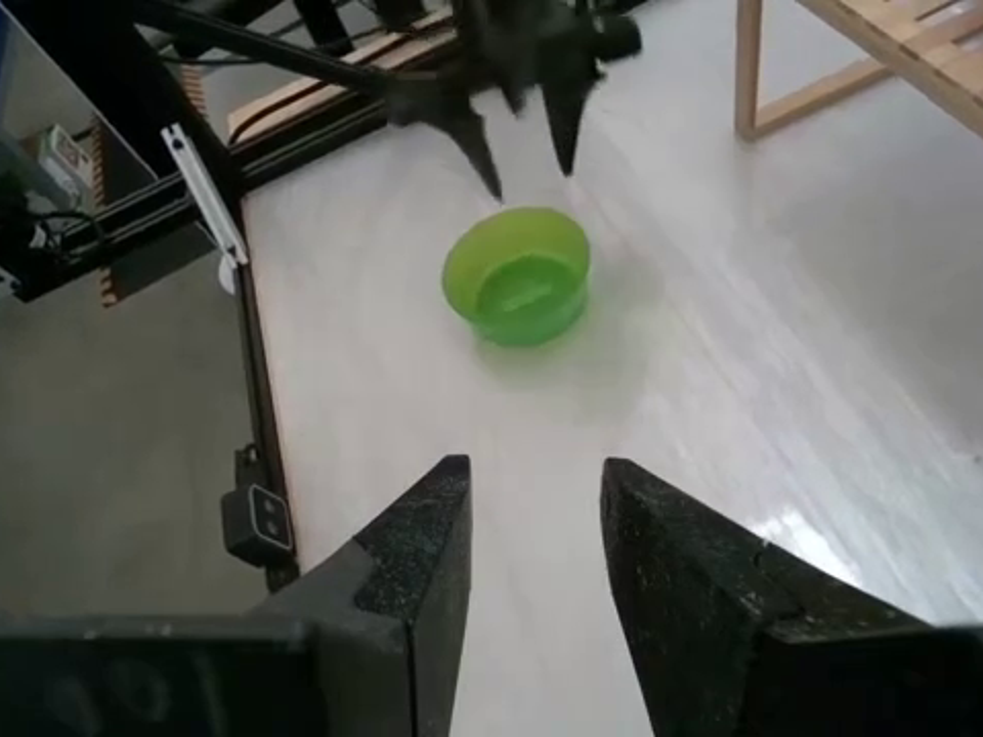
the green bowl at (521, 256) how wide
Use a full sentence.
Width-wise, the green bowl at (521, 256) comes in at 117 mm.
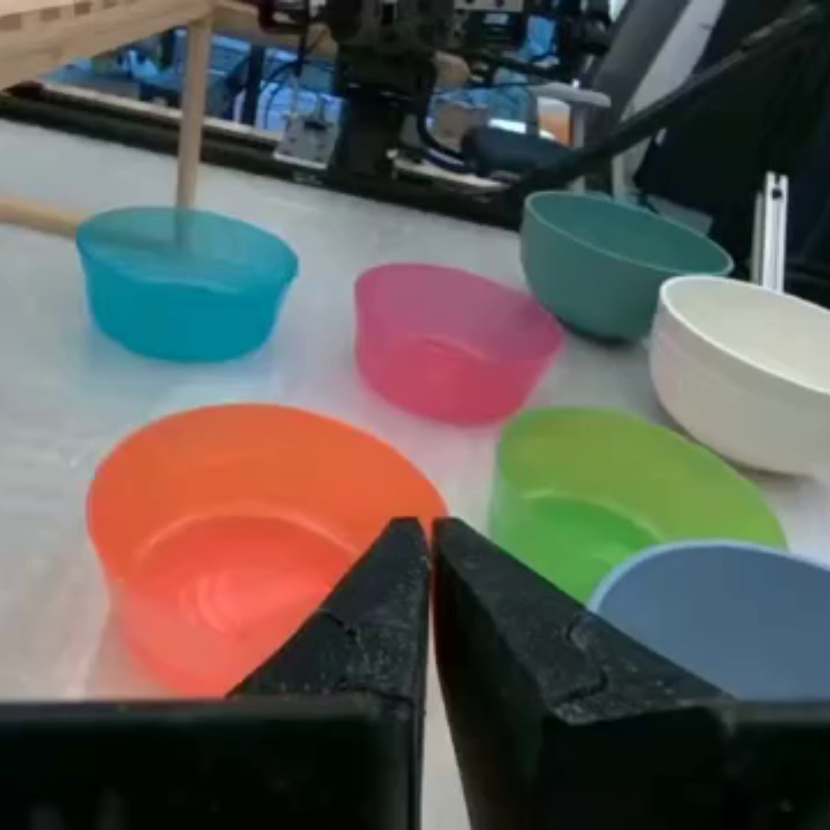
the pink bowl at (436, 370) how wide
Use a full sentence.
Width-wise, the pink bowl at (436, 370) comes in at 102 mm.
